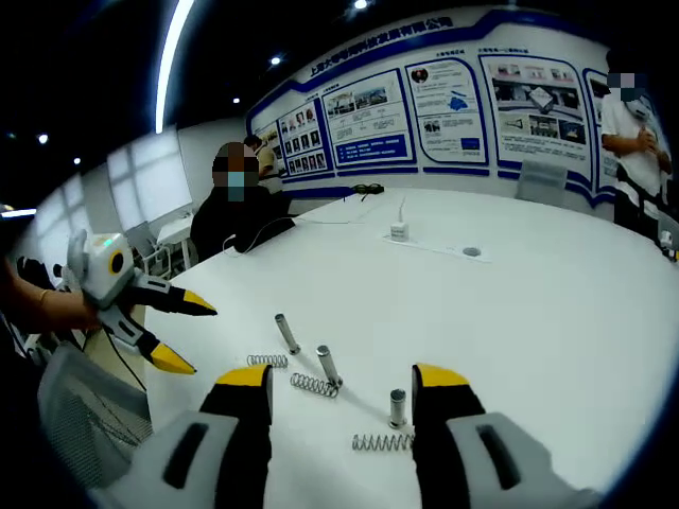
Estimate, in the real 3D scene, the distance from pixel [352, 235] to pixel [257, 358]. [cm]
approx. 41.1 cm
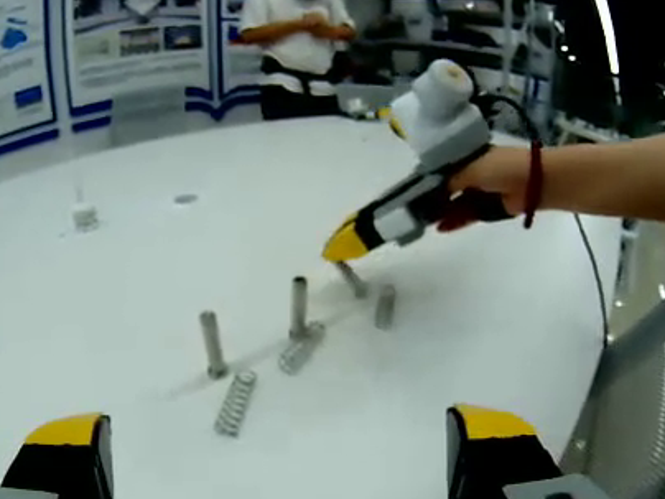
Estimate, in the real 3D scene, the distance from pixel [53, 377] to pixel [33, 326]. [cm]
approx. 8.6 cm
